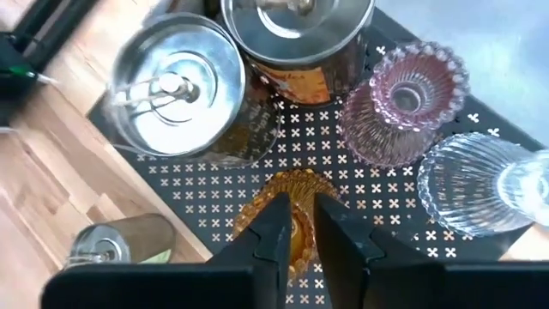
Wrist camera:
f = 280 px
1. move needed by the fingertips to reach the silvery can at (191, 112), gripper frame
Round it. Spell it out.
left: five centimetres, up: three centimetres, forward: three centimetres
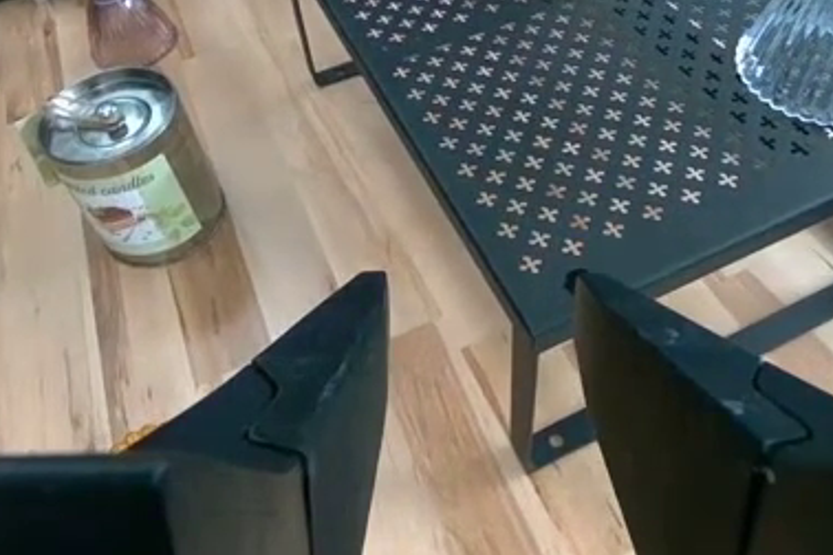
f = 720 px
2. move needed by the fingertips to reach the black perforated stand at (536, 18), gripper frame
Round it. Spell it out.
right: four centimetres, up: one centimetre, forward: twenty-three centimetres
